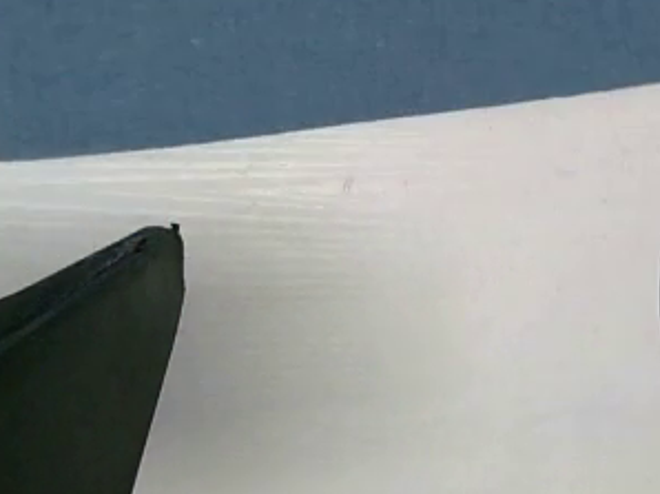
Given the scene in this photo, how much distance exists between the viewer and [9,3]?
31.5 centimetres

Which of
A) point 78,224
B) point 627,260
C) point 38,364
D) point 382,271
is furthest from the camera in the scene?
point 627,260

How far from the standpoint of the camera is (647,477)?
439 millimetres

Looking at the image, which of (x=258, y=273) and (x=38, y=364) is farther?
(x=258, y=273)

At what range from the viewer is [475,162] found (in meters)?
0.376

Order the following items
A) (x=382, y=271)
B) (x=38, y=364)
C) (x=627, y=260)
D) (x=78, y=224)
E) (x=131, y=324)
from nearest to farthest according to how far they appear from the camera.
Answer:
(x=38, y=364), (x=131, y=324), (x=78, y=224), (x=382, y=271), (x=627, y=260)

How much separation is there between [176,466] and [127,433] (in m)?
0.250

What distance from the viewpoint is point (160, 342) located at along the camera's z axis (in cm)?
14.9

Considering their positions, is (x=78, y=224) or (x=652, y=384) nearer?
(x=78, y=224)

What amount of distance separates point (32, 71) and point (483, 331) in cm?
21.6

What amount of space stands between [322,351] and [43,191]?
5.04 inches

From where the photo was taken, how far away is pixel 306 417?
38.4 centimetres

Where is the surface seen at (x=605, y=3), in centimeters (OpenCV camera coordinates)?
(12.4, -10.9, 37.1)

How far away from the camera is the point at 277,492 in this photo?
1.276ft

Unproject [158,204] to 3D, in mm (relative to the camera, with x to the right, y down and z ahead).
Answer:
(-65, -17, 348)

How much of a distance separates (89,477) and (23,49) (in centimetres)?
23.6

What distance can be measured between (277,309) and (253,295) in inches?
0.47

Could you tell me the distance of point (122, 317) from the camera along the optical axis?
0.131 meters

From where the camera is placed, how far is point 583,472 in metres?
0.428

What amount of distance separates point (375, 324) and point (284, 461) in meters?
0.069

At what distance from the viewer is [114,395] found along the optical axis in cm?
12.9

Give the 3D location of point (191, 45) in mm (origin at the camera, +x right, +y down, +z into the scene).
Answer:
(-52, -77, 334)

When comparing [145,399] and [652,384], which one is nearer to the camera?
[145,399]
